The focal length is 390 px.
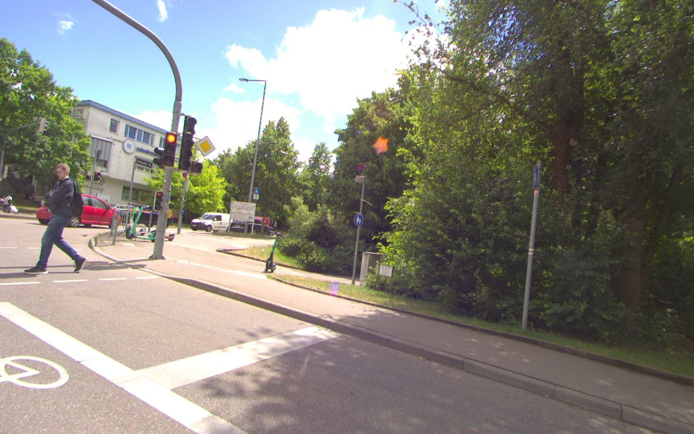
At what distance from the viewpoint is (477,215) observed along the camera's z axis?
8104 millimetres

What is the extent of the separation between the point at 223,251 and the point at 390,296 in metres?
8.81

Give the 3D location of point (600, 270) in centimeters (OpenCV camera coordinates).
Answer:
(484, 98, 749)

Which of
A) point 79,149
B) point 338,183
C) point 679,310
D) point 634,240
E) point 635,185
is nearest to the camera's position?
point 634,240

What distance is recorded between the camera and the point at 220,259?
13.5 metres

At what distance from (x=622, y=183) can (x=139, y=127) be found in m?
46.5

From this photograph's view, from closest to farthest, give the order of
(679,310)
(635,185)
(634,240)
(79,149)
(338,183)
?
(634,240)
(635,185)
(679,310)
(338,183)
(79,149)

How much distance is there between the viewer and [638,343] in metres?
7.84

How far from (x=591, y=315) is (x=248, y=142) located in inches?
961

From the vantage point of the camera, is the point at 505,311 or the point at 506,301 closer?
the point at 506,301

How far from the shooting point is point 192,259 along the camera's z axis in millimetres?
11207

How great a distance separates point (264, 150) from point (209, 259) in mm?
15764

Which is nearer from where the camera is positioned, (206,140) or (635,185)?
(635,185)

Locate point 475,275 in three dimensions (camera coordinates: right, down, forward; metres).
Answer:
(2.67, 1.17, 8.15)

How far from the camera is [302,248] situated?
1973 centimetres

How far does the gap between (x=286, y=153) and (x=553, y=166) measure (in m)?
20.7

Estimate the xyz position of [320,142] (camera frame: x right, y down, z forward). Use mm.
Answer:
(-2450, -6728, 36675)

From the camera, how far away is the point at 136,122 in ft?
140

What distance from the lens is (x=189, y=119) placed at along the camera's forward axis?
9988 mm

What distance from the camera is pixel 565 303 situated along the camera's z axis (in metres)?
7.89

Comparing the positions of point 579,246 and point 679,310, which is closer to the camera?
point 579,246

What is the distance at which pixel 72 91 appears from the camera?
32.4m

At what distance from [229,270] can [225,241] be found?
9.44 m
